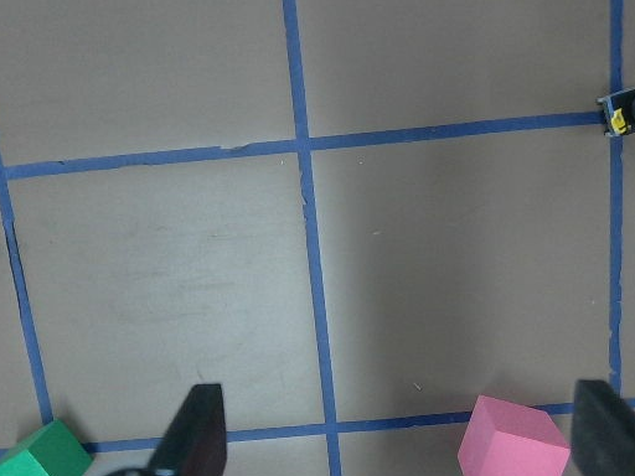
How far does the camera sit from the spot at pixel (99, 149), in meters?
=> 0.458 m
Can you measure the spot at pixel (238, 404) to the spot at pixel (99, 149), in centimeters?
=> 23.3 cm
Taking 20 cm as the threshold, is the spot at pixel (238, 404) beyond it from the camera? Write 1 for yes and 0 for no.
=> 1
